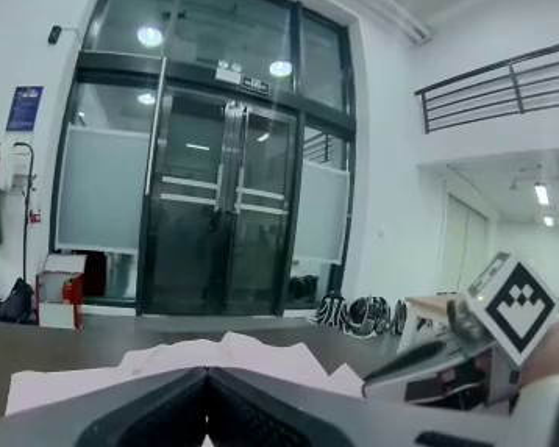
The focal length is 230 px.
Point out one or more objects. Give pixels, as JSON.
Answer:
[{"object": "glass doors", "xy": [220, 214]}]

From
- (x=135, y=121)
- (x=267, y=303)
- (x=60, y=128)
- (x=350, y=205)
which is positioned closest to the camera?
(x=60, y=128)

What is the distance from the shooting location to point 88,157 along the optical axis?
5.807 feet

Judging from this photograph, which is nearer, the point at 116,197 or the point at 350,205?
the point at 116,197

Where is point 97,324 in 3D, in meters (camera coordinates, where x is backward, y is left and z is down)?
(-1.544, 1.560, 0.898)

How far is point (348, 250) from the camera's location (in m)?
3.242

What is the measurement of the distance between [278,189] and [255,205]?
1.152ft

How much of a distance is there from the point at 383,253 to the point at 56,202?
3914mm

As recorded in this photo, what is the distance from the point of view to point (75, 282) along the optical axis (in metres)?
1.298

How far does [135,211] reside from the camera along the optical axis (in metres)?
2.015

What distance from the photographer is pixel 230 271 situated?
249.2cm

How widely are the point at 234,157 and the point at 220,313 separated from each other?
173.1 centimetres

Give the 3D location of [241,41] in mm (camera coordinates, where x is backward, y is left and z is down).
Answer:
(-2638, 329, -2302)

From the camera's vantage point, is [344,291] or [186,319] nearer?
[186,319]

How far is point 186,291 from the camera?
2252mm

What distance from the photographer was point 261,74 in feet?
9.064

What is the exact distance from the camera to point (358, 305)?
9.048 feet

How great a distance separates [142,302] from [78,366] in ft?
7.001
